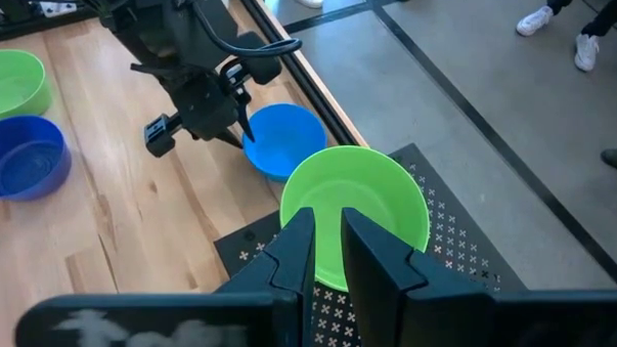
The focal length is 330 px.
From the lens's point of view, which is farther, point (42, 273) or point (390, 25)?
point (390, 25)

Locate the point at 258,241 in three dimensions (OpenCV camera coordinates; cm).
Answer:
(-4.5, 6.0, 29.6)

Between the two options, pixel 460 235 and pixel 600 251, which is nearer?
pixel 460 235

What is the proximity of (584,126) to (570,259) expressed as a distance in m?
0.775

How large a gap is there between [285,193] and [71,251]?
330 mm

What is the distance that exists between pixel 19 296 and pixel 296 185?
0.372 metres

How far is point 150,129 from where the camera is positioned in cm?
39.5

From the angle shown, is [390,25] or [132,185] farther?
[390,25]

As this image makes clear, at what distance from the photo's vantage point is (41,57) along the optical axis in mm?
540

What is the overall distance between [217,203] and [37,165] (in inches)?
10.18

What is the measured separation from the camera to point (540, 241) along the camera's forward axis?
1420 mm

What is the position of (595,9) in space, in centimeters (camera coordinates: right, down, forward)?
(190.6, -108.9, 222.0)

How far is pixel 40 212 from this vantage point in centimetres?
43.1

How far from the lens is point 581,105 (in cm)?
180.0

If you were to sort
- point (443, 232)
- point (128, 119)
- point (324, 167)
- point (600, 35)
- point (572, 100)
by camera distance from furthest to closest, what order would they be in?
point (600, 35)
point (572, 100)
point (128, 119)
point (443, 232)
point (324, 167)

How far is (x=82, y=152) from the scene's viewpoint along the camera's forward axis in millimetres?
475

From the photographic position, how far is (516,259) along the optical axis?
136.7 centimetres

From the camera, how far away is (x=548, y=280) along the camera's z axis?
1346 mm

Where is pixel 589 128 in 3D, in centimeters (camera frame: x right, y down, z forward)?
(146.3, -23.4, 173.7)

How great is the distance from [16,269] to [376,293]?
500 millimetres

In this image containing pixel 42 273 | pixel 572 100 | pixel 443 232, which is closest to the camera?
pixel 443 232

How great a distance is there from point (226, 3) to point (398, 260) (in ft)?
2.114

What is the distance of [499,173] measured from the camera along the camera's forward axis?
60.97 inches
